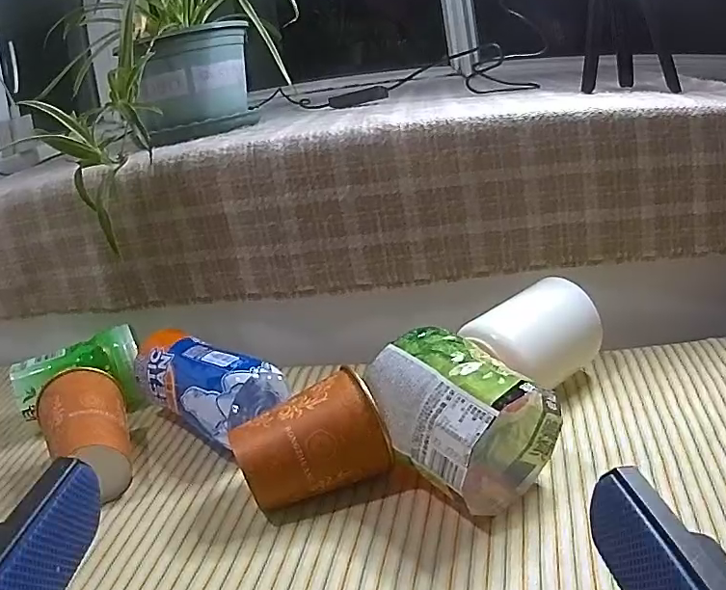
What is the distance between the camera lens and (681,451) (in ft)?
1.092

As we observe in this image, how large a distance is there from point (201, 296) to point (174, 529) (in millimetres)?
236

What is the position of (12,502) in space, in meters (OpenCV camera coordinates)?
(-0.251, 0.151, 0.355)

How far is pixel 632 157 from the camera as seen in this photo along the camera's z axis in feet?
1.395

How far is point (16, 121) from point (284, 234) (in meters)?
0.523

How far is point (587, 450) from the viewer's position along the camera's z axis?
0.356 metres

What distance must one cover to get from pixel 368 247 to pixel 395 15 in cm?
84.7

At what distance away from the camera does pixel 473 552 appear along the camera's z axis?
29.3 centimetres

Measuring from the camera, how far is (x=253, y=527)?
1.089 feet

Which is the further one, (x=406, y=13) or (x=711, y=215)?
(x=406, y=13)

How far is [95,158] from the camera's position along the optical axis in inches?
16.41

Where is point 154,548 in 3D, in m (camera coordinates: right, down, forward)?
(-0.123, 0.152, 0.316)

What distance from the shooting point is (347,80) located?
3.830 ft

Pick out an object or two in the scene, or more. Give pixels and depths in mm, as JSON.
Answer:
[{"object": "white cup", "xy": [538, 328], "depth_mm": 396}, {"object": "green-labelled tub", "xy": [465, 423], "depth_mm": 297}]

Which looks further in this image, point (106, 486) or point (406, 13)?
point (406, 13)

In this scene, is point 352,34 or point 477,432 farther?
point 352,34

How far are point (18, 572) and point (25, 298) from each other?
55.7cm

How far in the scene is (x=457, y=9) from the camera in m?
1.094
